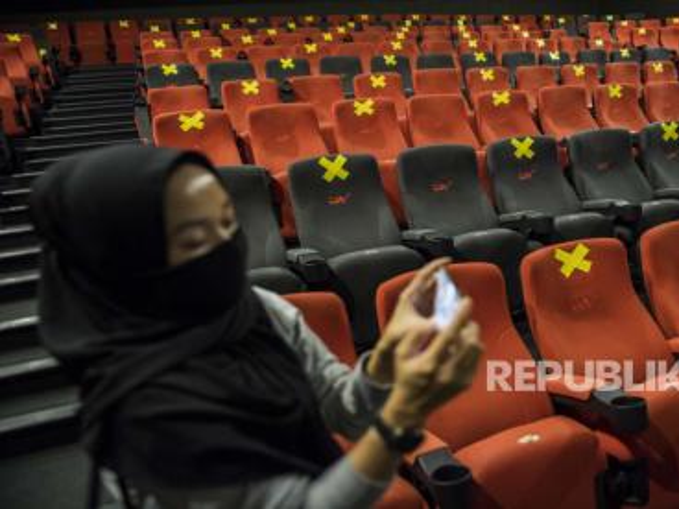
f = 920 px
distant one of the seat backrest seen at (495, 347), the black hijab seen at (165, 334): The seat backrest
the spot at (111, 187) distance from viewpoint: 1.3 meters
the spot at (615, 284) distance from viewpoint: 2.6 meters
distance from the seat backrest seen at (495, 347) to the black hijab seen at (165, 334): 1.2 meters
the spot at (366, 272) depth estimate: 2.8 meters
